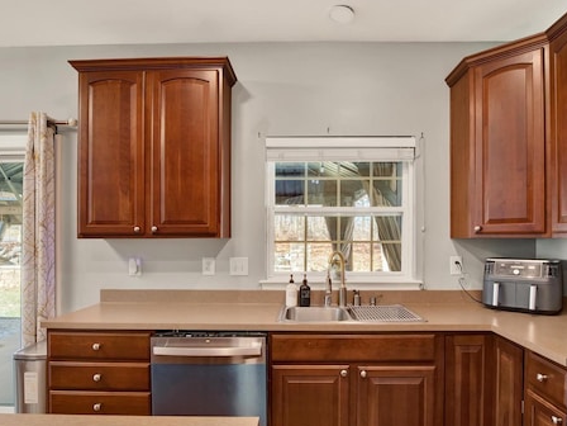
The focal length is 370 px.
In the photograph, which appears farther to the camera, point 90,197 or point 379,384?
point 90,197

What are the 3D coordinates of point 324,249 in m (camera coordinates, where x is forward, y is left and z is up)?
(2.64, -0.30, -0.26)

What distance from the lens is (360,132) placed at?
2.57 metres

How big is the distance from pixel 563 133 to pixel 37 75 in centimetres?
334

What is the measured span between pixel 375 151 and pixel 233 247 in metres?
1.19

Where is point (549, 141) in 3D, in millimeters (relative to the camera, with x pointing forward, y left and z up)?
(1888, -1392, 372)

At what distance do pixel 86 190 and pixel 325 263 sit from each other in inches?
63.8

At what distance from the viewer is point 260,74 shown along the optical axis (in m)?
2.62

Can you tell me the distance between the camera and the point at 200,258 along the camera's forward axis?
260 cm

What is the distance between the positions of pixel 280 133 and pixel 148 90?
867mm

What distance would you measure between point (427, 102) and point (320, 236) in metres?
1.19

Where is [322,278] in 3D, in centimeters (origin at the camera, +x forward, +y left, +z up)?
(258, -27, -46)

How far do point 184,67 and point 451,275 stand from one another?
2.19m

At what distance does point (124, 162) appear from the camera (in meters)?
2.32

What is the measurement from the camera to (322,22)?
2.36m

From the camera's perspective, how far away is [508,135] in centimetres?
204

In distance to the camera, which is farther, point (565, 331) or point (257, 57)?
point (257, 57)

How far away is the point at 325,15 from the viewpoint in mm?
2291

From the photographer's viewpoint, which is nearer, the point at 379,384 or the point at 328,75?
the point at 379,384

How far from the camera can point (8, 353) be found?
276 cm

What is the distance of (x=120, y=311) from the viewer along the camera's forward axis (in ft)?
7.74
